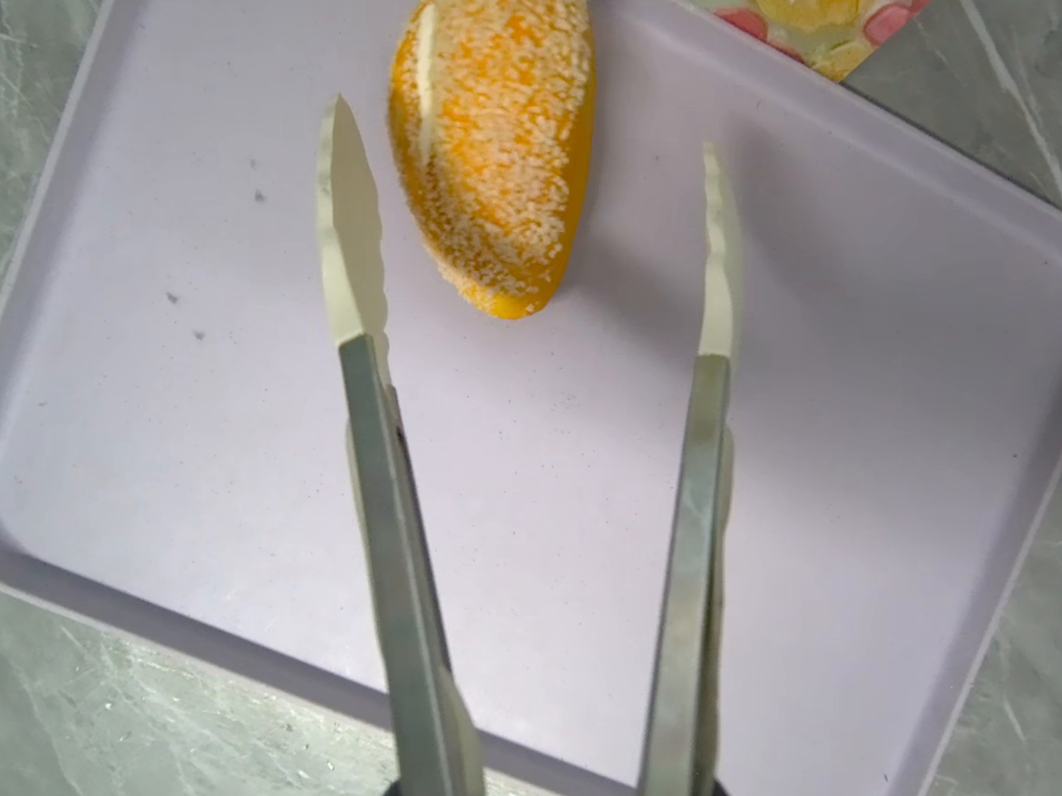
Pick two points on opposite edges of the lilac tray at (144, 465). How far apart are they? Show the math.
Real size ≈ 38.4 cm
Edges: (42, 178), (1026, 541)
Size in the image = √((1026 - 42)² + (541 - 178)²) = 1049 px
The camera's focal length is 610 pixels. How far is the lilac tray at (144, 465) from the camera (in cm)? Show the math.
Distance = focal length × real size / size in the image = 610 × 38.4 / 1049 = 22.3 cm
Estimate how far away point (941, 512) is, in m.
0.253
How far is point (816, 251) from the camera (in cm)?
23.9
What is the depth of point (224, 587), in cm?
22.6
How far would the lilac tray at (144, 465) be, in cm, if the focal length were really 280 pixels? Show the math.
Distance = focal length × real size / size in the image = 280 × 38.4 / 1049 = 10.2 cm
